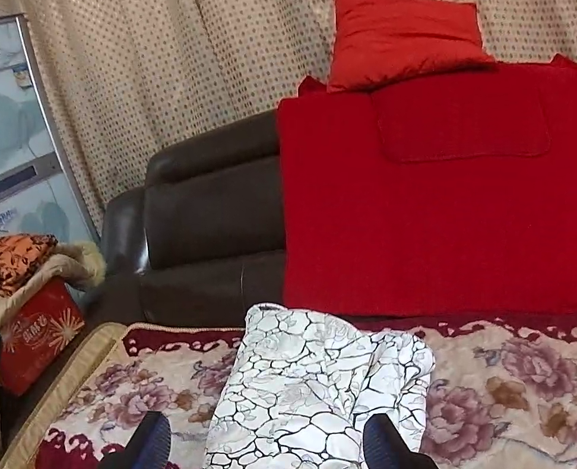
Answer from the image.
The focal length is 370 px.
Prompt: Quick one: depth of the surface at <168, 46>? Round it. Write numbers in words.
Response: one hundred five centimetres

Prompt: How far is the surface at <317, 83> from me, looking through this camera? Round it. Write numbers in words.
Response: ninety-eight centimetres

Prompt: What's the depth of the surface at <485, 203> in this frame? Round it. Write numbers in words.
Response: sixty-six centimetres

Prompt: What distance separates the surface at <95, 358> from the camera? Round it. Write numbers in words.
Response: seventy-nine centimetres

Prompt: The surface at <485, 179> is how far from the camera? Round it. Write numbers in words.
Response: sixty-seven centimetres

